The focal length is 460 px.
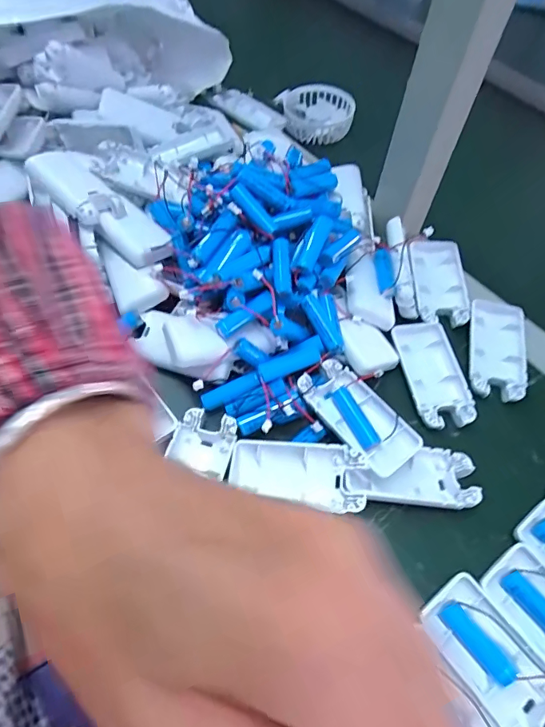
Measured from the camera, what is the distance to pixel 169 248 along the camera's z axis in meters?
0.36

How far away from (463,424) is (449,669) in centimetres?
16.3

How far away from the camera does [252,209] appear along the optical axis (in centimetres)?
39.3

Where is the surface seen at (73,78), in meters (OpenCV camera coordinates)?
(-0.184, -0.264, 0.429)

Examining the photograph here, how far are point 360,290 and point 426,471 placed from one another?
0.505ft

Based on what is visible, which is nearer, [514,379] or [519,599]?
[519,599]

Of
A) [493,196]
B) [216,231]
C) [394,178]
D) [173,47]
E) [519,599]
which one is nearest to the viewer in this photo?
[519,599]

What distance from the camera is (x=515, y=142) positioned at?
672 mm

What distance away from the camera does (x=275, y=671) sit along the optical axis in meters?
0.09

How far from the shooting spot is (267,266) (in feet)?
1.22

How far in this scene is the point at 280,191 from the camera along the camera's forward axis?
38.9 centimetres

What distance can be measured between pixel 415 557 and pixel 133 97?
505mm

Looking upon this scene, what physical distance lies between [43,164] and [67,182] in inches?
1.16

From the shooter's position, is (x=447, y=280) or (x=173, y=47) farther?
(x=173, y=47)

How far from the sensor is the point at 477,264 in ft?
2.52

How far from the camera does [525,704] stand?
0.27m

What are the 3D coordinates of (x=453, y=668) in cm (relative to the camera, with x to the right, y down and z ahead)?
(10.5, 17.7, 26.9)

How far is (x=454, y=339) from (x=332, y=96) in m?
0.37

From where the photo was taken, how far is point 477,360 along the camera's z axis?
1.257ft

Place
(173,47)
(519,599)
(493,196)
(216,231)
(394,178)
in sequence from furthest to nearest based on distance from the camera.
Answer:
(493,196) → (173,47) → (394,178) → (216,231) → (519,599)

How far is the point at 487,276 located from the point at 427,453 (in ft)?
1.78

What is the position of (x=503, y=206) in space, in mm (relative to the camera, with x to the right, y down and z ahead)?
(364, -247, 727)

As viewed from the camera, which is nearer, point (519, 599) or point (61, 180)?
point (519, 599)
